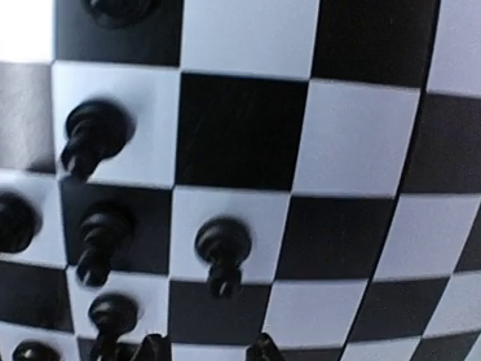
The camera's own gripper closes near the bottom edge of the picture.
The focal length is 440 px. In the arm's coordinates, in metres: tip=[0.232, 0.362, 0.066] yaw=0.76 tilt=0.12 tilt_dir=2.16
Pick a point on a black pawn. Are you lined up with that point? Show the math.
Black pawn: at (224, 240)
Spot straight below the gripper: (205, 294)
Gap right in the image ≈ 0.005 m
Gap up in the image ≈ 0.014 m
Image right, in the arm's axes = (cos(yaw), sin(yaw)) = (cos(0.76), sin(0.76)) = (0.725, 0.689)
Image up, in the arm's axes = (-sin(yaw), cos(yaw)) = (-0.689, 0.725)
Move = gap right × image right + gap up × image up = 0.005 × (0.725, 0.689) + 0.014 × (-0.689, 0.725) = (-0.006, 0.014) m
Goal = tip + move = (0.232, 0.362) + (-0.006, 0.014) = (0.226, 0.376) m
Distance to move = √((-0.006)² + 0.014²) = 0.015 m
Lined up (within 0.02 m)? 0.015 < 0.02, so yes
